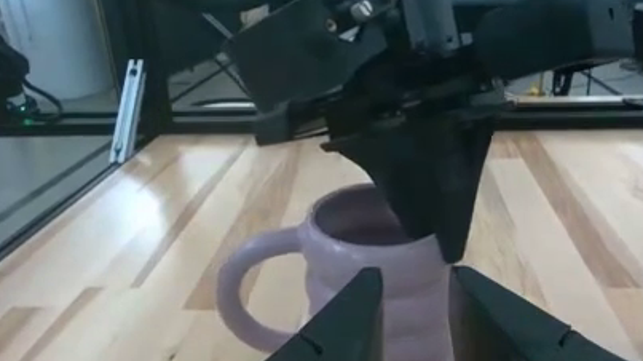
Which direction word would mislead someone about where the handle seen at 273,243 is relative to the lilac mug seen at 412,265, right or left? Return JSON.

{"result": "right"}

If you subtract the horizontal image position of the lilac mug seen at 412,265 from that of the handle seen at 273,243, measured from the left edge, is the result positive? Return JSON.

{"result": "no"}

